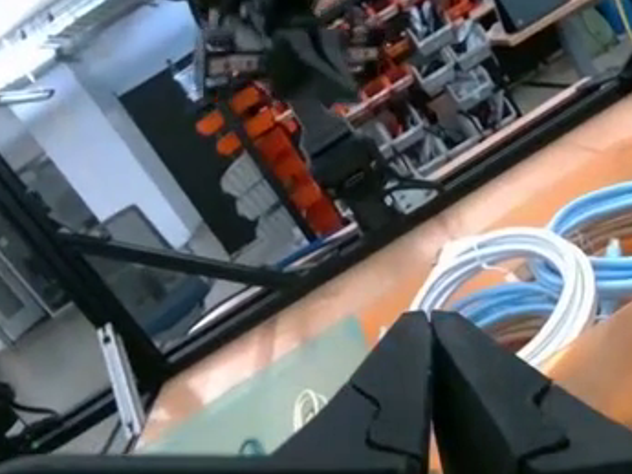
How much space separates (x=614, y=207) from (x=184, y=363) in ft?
1.961

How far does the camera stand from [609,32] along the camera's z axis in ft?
10.899

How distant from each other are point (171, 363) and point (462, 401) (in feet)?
2.579

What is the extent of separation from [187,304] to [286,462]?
12.259 feet

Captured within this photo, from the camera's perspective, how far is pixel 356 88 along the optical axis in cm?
48.4

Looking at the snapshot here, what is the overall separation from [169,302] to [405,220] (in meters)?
3.080

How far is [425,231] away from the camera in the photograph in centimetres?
72.6

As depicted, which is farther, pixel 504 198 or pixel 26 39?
pixel 26 39

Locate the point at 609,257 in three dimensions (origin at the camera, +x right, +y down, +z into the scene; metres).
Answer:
(0.165, 0.011, 0.322)

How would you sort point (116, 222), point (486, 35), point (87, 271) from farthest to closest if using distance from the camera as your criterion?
point (116, 222)
point (486, 35)
point (87, 271)

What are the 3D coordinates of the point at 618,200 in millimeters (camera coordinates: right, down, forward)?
(215, -26, 406)

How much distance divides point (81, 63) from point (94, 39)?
0.210 metres

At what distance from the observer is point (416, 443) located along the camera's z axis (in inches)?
2.36

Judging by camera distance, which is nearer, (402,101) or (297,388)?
(297,388)

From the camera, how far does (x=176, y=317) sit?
3.651 m

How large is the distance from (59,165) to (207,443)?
191.45 inches

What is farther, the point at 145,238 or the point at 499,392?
the point at 145,238

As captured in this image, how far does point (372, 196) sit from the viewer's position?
2.487 ft

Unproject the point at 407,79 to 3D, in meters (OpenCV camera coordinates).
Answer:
(0.366, -0.623, 2.329)

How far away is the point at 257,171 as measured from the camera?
298.8cm

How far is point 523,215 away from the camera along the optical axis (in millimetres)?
444

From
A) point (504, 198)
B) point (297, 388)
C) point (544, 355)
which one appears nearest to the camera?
point (544, 355)

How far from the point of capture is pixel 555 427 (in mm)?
62
